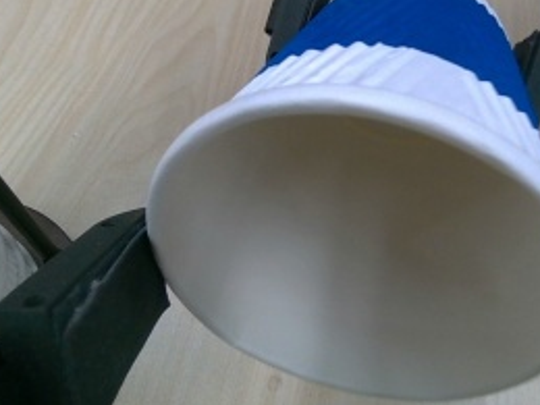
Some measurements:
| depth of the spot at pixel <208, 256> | 3.5 inches |
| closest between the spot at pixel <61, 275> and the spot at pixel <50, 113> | the spot at pixel <61, 275> |
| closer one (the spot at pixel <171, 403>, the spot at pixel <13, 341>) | the spot at pixel <13, 341> |
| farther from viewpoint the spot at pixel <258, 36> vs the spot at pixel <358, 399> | the spot at pixel <258, 36> |
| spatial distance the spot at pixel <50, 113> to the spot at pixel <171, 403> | 6.5 inches |
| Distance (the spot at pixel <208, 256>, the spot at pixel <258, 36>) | 9.5 inches |
